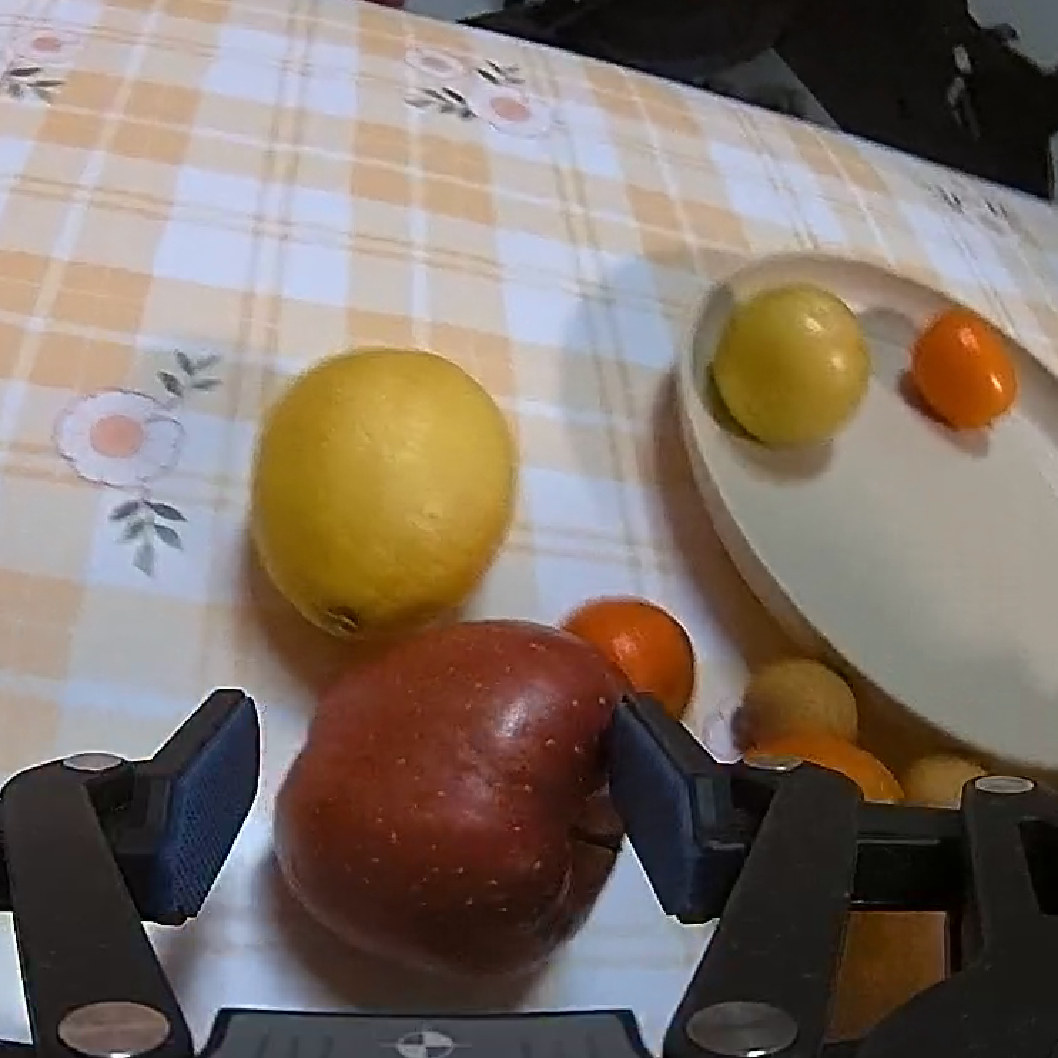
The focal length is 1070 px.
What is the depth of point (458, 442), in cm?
21.4
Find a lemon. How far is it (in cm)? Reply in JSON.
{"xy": [381, 472], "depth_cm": 20.4}
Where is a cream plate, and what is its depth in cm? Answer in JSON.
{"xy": [1000, 576], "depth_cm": 30.4}
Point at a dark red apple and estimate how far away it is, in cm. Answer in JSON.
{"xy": [445, 820], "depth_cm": 14.1}
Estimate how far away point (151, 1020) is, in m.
0.06
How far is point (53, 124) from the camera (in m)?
0.32
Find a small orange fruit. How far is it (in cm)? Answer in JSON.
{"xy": [659, 640], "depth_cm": 21.8}
